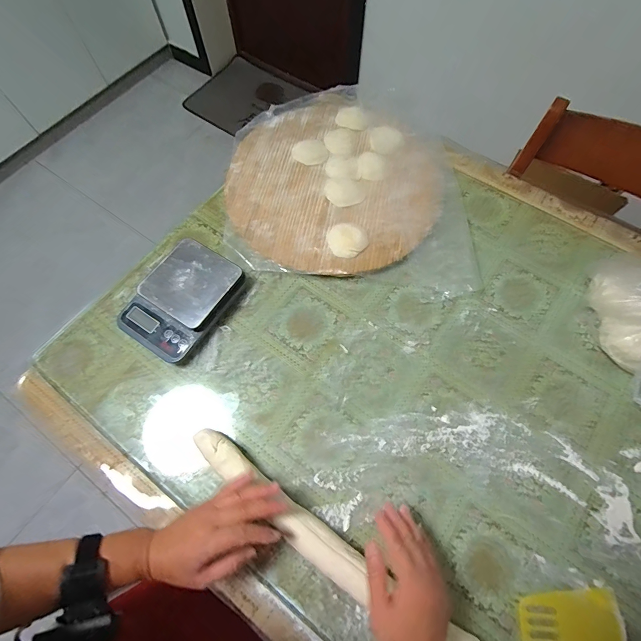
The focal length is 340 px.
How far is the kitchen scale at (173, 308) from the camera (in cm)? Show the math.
Endpoints: (217, 253), (145, 347)
Actual size ≈ 19.0 cm
Size in the image = √((217 - 145)² + (347 - 253)²) = 118 px
Depth = focal length × actual size / size in the image = 340 × 19.0 / 118 = 54.7 cm
